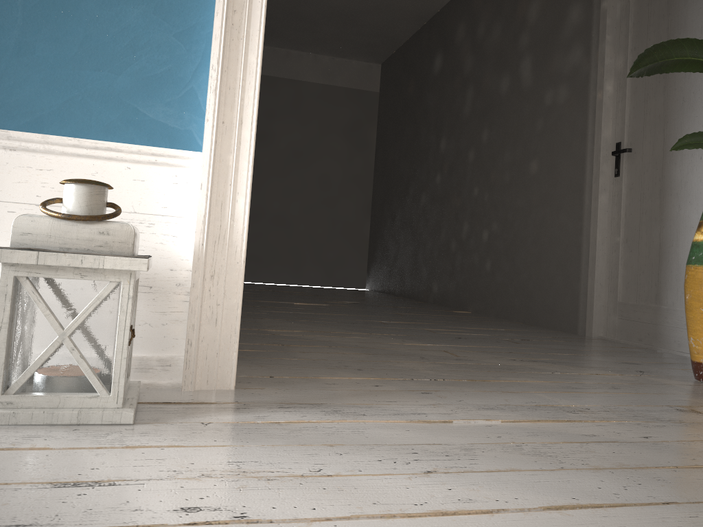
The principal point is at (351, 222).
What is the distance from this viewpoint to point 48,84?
1480 mm

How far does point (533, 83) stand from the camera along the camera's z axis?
14.4 feet

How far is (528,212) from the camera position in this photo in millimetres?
4319

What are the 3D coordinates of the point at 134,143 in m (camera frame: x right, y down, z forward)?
(-0.55, -0.20, 1.53)

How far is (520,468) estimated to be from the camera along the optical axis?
108 cm

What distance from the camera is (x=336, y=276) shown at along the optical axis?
7.83 metres

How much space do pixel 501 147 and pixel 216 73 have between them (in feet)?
11.8

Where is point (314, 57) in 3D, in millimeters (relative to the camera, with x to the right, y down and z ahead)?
(-485, -2138, 7881)

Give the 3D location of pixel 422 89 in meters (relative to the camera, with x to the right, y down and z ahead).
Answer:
(0.77, -1.43, 6.55)

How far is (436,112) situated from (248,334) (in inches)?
159

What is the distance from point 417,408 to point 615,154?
2.68m

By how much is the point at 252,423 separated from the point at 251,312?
240 cm

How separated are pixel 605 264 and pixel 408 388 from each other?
2.38 meters

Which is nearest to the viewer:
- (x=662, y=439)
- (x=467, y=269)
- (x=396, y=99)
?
(x=662, y=439)

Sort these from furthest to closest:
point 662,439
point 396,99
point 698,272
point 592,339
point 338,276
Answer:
point 338,276
point 396,99
point 592,339
point 698,272
point 662,439

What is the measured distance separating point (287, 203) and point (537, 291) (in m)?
4.19

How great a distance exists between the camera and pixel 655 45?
1772 mm

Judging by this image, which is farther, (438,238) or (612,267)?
(438,238)

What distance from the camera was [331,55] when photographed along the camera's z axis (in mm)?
7891

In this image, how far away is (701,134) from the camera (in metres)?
1.73

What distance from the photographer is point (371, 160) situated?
8.03 m

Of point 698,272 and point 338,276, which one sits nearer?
point 698,272

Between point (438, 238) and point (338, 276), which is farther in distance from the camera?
point (338, 276)
